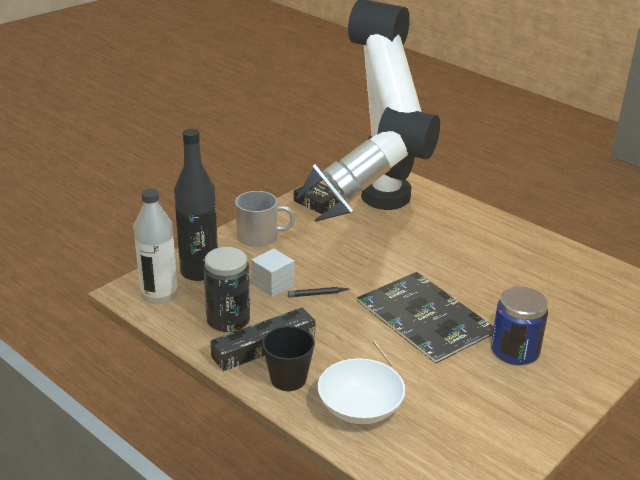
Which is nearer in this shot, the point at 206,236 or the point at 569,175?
the point at 206,236

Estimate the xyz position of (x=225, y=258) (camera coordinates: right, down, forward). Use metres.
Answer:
(-0.165, 0.032, 1.571)

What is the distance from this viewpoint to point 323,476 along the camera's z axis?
6.972 ft

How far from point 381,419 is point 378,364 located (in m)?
0.116

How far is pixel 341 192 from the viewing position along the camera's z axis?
5.353 ft

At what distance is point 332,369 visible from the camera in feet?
4.855

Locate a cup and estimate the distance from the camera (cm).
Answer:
(288, 347), 152.1 cm

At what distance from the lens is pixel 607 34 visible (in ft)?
12.190

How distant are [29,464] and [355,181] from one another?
73.1 centimetres

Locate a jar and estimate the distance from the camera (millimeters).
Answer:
(519, 325), 1507 millimeters

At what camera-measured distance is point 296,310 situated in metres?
1.613

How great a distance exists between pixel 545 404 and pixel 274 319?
0.483 metres

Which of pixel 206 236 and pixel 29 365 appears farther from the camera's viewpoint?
pixel 206 236

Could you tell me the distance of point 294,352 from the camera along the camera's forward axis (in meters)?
1.524

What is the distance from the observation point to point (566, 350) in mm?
1595

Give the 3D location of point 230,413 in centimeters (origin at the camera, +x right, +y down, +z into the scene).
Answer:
(-22.9, 44.3, 229.7)

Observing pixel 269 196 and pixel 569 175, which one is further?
pixel 569 175

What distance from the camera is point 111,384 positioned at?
2380mm

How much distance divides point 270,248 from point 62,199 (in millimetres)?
1571
